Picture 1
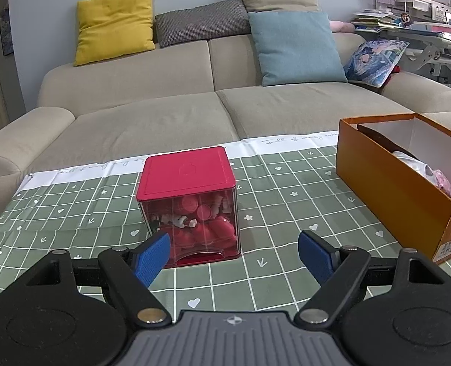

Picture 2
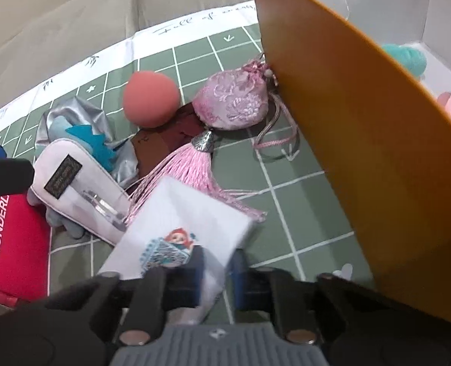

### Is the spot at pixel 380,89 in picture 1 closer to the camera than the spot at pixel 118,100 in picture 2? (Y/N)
N

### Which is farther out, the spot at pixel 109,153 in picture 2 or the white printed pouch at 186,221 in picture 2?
the spot at pixel 109,153 in picture 2

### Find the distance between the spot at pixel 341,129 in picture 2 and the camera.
13.7 centimetres

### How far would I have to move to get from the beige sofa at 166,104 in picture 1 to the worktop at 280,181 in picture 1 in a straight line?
70.4 centimetres

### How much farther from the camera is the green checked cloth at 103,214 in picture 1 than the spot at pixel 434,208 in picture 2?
39.6 centimetres

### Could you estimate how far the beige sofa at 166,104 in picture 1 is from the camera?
105.1 centimetres

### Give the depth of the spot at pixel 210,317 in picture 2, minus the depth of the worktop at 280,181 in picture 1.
-37.4 centimetres

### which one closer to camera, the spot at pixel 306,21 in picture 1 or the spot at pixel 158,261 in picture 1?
the spot at pixel 158,261 in picture 1

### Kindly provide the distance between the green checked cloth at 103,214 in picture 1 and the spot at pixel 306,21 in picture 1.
127.1 centimetres

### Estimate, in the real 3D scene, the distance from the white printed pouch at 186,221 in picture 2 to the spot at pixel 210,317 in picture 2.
5.5 centimetres

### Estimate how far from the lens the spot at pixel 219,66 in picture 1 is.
126.4 centimetres

